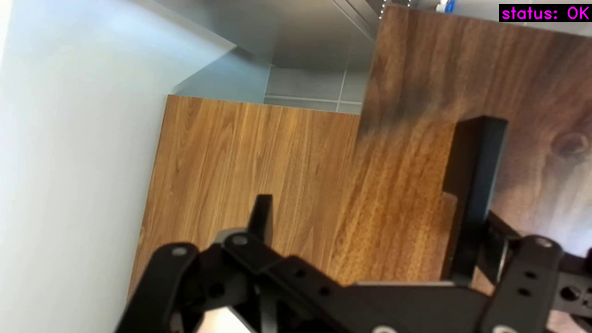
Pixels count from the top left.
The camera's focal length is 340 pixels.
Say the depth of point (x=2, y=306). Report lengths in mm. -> 643 millimeters
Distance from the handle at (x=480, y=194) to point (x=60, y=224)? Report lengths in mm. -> 797 millimeters
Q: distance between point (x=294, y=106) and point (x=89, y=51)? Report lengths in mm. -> 539 millimeters
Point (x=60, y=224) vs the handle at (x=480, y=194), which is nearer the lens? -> The handle at (x=480, y=194)
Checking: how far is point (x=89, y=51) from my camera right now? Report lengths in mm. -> 680 millimeters
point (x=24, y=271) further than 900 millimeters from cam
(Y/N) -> N
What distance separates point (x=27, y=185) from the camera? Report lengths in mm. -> 640 millimeters
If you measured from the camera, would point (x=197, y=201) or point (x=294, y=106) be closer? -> Point (x=197, y=201)
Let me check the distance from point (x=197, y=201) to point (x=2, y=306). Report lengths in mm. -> 403 millimeters
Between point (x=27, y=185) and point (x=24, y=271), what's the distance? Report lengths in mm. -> 171 millimeters
